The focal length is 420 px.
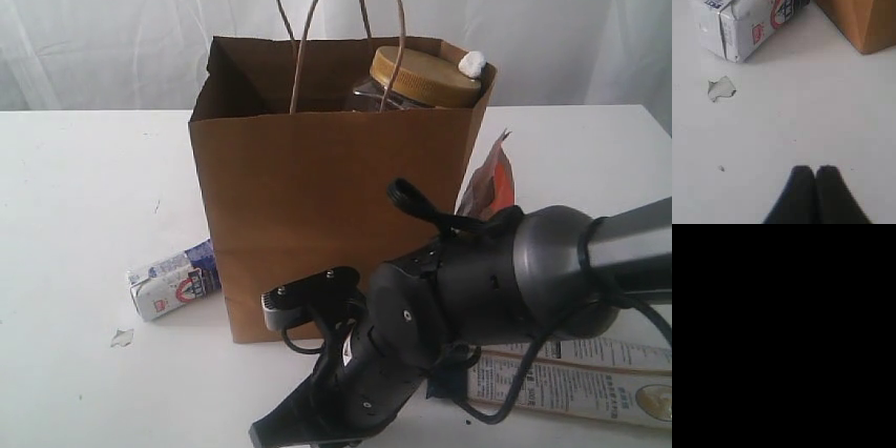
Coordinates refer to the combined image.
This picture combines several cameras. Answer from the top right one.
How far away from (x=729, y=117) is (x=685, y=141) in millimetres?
33

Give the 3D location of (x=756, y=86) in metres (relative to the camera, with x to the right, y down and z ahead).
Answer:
(-0.020, -0.019, 0.315)

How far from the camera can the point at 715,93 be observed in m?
0.309

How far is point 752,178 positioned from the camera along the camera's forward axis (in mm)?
263

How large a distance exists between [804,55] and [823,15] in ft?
0.186

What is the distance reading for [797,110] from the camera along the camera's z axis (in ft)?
0.986

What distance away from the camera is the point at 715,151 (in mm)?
275

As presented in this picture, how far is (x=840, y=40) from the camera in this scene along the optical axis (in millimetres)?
355

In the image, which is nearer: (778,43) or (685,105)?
(685,105)

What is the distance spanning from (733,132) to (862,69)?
117 mm

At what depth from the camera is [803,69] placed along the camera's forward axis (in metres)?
0.330

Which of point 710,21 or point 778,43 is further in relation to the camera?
point 778,43

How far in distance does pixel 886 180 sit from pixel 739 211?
9.2cm

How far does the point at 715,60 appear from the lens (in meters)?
0.332

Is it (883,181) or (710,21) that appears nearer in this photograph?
(883,181)

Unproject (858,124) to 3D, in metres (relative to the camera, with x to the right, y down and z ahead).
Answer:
(0.053, 0.008, 0.294)

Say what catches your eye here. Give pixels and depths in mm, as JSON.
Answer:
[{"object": "small pale scrap", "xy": [720, 89], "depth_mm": 312}]

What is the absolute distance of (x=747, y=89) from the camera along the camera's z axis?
0.313 metres
